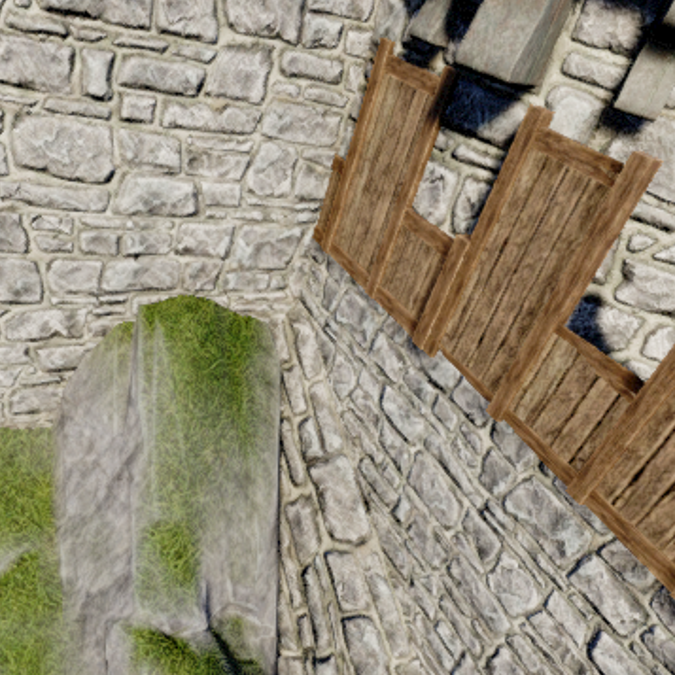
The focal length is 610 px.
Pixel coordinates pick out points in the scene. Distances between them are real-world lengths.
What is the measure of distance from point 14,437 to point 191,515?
2487 mm

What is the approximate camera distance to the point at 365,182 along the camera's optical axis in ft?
21.9

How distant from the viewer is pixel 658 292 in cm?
556

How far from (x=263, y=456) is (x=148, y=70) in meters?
4.19

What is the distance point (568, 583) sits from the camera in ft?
15.7

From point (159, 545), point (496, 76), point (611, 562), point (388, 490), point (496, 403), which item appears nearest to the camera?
point (611, 562)

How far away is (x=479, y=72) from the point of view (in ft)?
15.9

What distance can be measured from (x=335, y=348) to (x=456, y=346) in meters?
1.99

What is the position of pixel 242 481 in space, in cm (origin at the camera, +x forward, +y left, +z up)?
(683, 112, -169)

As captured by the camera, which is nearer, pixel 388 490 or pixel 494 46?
pixel 494 46

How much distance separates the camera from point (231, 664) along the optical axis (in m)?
6.44

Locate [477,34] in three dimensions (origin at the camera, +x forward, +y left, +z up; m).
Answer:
(4.83, -0.99, 2.18)

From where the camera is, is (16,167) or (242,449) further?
(242,449)

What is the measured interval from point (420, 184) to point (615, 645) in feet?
13.8

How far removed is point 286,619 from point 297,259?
4.71 m

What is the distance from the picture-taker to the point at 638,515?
4.30 meters

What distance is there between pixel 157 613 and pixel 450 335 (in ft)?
13.1

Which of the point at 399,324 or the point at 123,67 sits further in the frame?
the point at 399,324

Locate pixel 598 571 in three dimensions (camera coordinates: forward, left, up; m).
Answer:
(4.56, -1.92, -1.77)

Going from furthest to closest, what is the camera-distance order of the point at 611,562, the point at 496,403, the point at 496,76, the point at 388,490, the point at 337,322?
the point at 337,322
the point at 388,490
the point at 496,403
the point at 496,76
the point at 611,562

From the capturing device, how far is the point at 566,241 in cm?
472

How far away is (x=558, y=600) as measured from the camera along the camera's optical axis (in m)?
4.85

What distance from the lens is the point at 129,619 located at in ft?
18.8
